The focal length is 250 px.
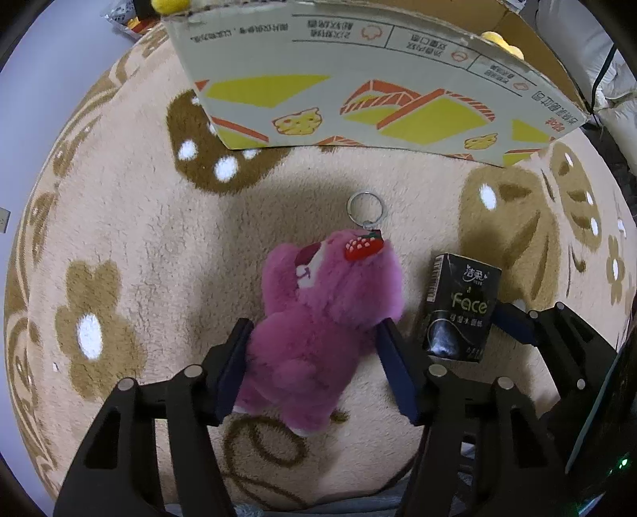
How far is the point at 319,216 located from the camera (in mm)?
149

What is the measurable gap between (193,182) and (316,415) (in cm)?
15.9

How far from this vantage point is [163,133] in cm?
14.6

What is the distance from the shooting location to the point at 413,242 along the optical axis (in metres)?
0.151

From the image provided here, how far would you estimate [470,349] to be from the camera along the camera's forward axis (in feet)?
0.405

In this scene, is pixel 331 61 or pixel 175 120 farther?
pixel 175 120

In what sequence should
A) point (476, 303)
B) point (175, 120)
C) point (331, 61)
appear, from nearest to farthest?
1. point (331, 61)
2. point (476, 303)
3. point (175, 120)

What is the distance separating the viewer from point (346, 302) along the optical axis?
0.327 ft

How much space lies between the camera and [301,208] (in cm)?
15.0

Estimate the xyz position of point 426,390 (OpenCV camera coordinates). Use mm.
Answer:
(38, 44, 69)

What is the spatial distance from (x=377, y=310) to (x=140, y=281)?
147mm

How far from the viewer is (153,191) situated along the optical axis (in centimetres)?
14.2

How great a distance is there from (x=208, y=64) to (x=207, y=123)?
3.36 inches

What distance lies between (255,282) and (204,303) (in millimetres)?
35

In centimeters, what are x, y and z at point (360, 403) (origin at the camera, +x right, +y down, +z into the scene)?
(2.9, 9.1, 13.6)

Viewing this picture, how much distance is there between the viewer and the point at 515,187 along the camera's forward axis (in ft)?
0.537

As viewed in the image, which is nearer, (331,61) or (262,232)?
(331,61)

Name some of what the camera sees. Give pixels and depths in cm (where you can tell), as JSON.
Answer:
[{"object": "purple plush bear", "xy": [322, 318], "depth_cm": 10.3}, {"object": "metal key ring", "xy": [366, 209]}, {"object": "printed cardboard box", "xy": [378, 80], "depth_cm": 8.7}, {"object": "beige flowered carpet", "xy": [139, 247], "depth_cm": 13.6}]
